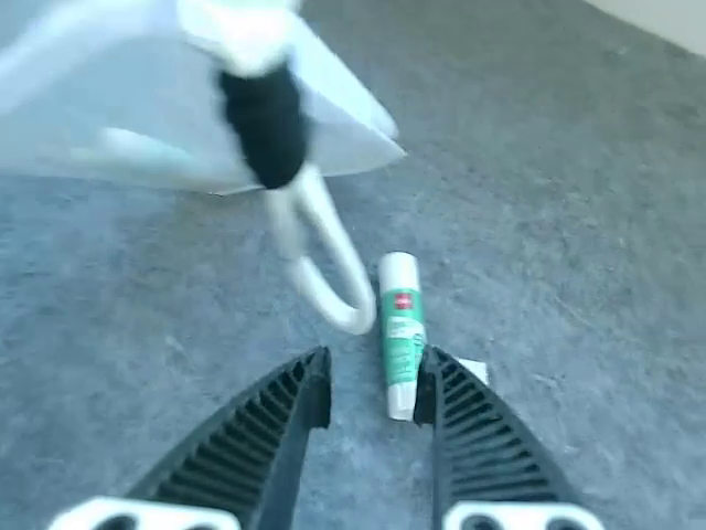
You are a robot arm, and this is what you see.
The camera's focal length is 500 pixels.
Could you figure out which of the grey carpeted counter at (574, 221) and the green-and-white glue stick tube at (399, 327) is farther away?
The grey carpeted counter
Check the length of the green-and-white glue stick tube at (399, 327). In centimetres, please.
Roughly 8.4 cm
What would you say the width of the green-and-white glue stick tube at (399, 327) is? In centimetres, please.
Roughly 2.1 cm
